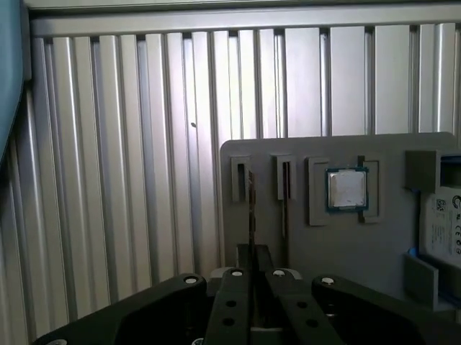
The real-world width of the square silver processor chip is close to 0.034 m.
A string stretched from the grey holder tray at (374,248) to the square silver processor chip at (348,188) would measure 0.063 m.
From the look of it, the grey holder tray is 0.249 m from the camera.
